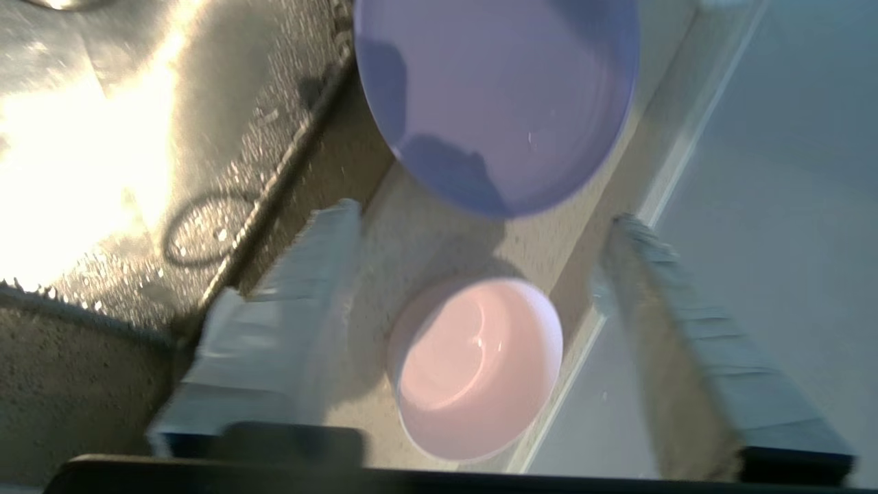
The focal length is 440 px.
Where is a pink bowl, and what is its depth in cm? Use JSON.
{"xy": [476, 368], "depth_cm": 32.8}
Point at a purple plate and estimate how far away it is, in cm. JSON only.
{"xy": [501, 96], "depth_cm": 28.5}
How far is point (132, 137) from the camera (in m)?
0.384
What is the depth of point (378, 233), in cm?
27.5
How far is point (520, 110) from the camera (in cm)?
29.2
